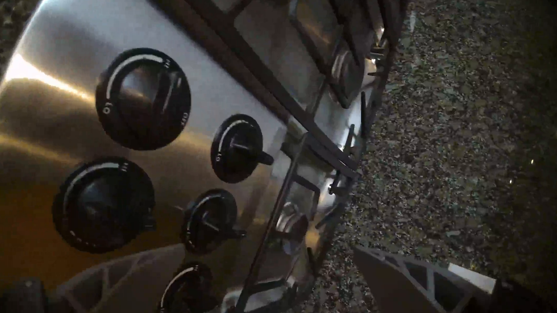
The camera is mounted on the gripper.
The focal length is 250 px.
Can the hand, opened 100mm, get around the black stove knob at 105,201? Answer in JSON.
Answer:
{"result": true}
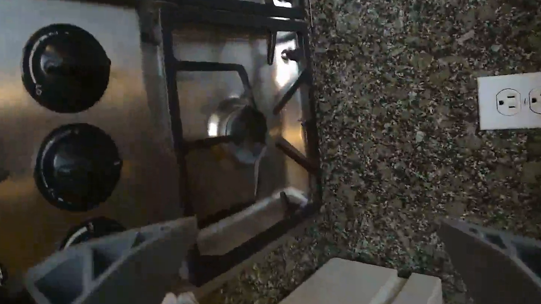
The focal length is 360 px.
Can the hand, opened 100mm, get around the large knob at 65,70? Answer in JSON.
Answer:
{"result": true}
